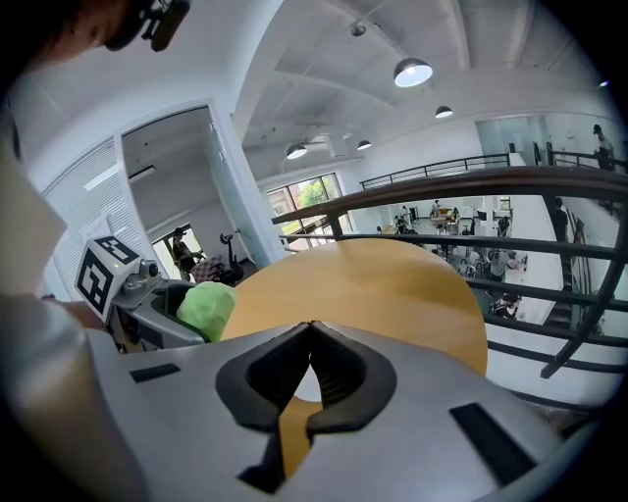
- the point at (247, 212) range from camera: 52.9 in.
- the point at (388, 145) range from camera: 195.1 in.
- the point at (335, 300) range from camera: 16.6 in.
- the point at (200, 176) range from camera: 119.6 in.
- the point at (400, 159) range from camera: 194.6 in.
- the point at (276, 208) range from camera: 193.5 in.
